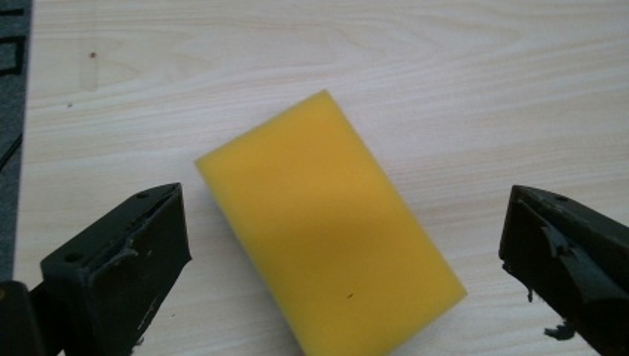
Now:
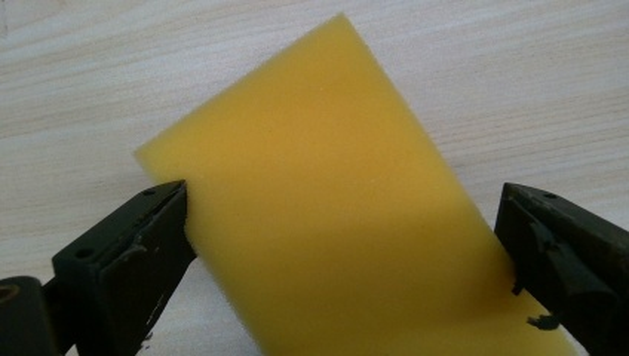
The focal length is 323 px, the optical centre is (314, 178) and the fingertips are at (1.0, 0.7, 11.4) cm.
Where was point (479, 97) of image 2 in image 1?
[413, 146]
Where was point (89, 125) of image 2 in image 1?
[146, 151]
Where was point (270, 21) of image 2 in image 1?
[278, 92]
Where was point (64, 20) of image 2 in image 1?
[138, 82]
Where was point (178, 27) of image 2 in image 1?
[215, 92]
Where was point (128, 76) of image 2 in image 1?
[178, 120]
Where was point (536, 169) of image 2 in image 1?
[451, 194]
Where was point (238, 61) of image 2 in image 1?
[254, 115]
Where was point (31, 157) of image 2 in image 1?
[101, 172]
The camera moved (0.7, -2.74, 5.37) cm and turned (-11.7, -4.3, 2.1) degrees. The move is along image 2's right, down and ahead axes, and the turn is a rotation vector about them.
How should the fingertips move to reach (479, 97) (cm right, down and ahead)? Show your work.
Same point in image 1: (413, 146)
Lens distortion: small
Corrected for the turn = (413, 146) rotated by (11.7, 4.3, -2.1) degrees = (443, 71)
Disparity in x = 443 − 479 = -36 px
Pixels from centre = 443 − 314 = 129 px
Depth = (focal length × move right − pixels from centre × move ahead) ÷ disparity = (323 × 0.7 − 129 × 5.37) ÷ (-36) = (226.1 − 692.73) ÷ (-36) = -466.63 ÷ (-36) = 13.0 cm
Right of the camera = (x − centre x) × depth ÷ focal length = (479 − 314) × 13.0 ÷ 323 = 6.6 cm
Down from the camera = (y − centre y) × depth ÷ focal length = (97 − 178) × 13.0 ÷ 323 = -3.3 cm
Offset = (right, down, depth) − fingertips = (6.6, -3.3, 13.0) − (1.0, 0.7, 11.4) = (5.6, -4.0, 1.6) cm
Is that point where the fingertips would close? no
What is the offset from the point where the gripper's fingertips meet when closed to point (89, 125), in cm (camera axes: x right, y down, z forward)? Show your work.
Same point in image 1: (146, 151)
Lens distortion: small
Corrected for the turn = (146, 151) rotated by (11.7, 4.3, -2.1) degrees = (168, 91)
Disparity in x = 168 − 89 = 79 px
Pixels from centre = 168 − 314 = -146 px
Depth = (focal length × move right − pixels from centre × move ahead) ÷ disparity = (323 × 0.7 − (-146) × 5.37) ÷ 79 = (226.1 − (-784.02)) ÷ 79 = 1010.12 ÷ 79 = 12.8 cm
Right of the camera = (x − centre x) × depth ÷ focal length = (89 − 314) × 12.8 ÷ 323 = -8.9 cm
Down from the camera = (y − centre y) × depth ÷ focal length = (125 − 178) × 12.8 ÷ 323 = -2.1 cm
Offset = (right, down, depth) − fingertips = (-8.9, -2.1, 12.8) − (1.0, 0.7, 11.4) = (-9.9, -2.8, 1.4) cm
Is that point where the fingertips would close? no
